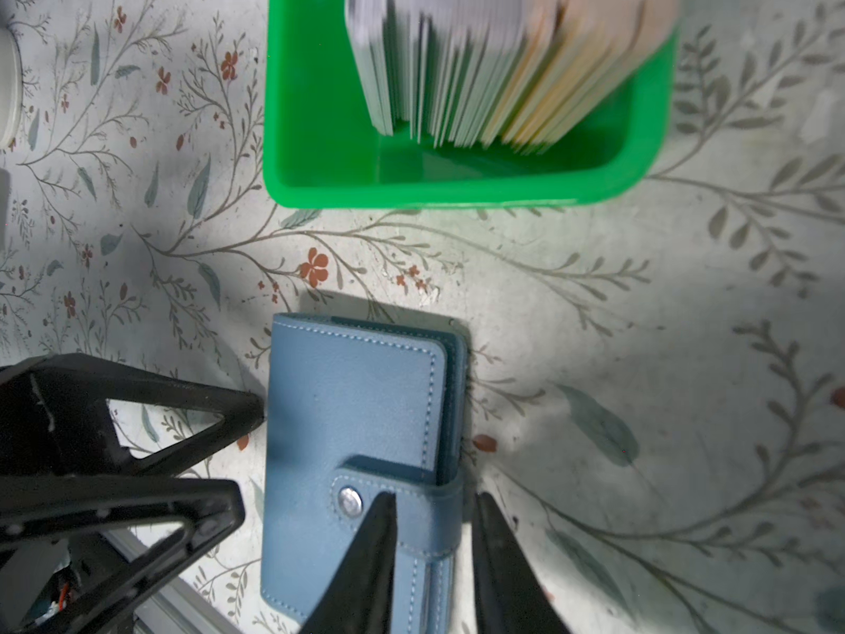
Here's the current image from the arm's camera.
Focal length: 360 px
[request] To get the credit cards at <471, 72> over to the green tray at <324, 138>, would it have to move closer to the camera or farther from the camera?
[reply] farther
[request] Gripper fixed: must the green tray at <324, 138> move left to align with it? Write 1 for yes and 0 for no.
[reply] 0
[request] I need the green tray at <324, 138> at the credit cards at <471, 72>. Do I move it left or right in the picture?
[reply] right
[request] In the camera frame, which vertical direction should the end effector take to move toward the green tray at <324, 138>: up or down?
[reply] up
